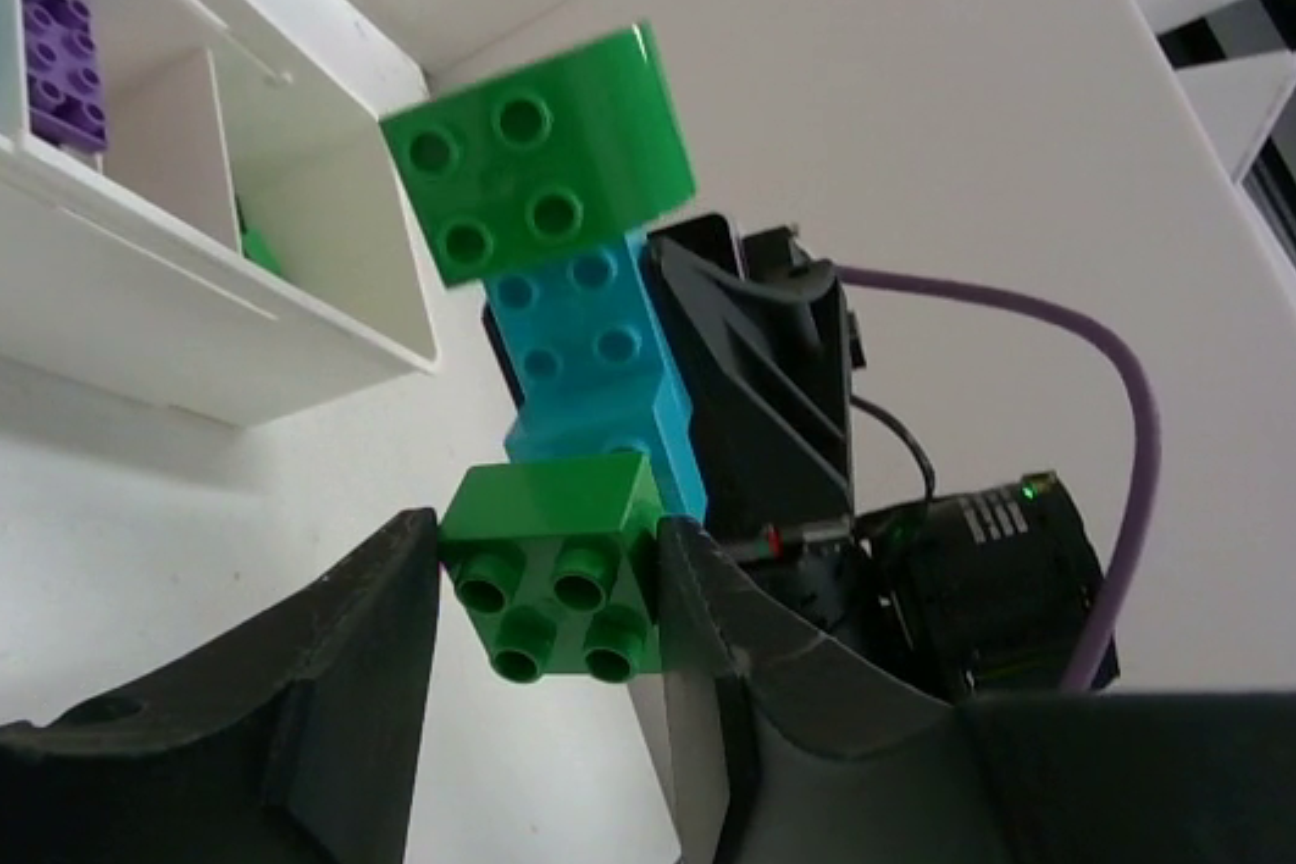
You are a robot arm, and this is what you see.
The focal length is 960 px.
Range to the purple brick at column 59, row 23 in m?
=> Approximately 0.331 meters
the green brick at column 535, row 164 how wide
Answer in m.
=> Approximately 0.031 meters
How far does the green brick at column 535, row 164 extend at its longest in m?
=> Approximately 0.047 meters
